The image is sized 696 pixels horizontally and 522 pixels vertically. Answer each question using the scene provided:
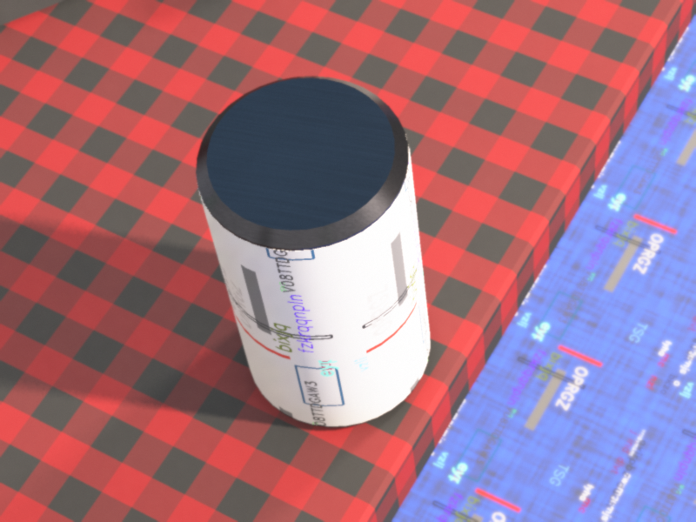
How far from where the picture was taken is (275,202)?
0.517m

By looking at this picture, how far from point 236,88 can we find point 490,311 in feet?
0.488

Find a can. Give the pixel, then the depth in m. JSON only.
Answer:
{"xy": [318, 246], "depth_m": 0.512}

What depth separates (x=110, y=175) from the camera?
0.683 meters

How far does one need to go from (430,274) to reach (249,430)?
9.1 cm

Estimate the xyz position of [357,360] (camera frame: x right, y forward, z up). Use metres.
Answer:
(0.003, 0.571, -0.033)

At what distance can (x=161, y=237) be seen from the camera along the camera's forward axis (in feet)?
2.178

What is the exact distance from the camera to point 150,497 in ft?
1.980

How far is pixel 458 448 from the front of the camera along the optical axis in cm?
147.6

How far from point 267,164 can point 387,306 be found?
0.214ft

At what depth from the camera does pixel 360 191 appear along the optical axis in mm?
517

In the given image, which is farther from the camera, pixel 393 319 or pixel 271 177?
pixel 393 319

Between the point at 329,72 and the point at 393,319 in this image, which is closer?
the point at 393,319

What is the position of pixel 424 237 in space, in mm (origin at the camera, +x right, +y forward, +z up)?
(29, 653, 9)

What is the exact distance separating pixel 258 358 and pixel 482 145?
0.143m

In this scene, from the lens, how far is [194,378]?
2.062 feet

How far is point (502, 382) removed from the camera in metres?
1.507

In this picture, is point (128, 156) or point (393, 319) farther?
point (128, 156)
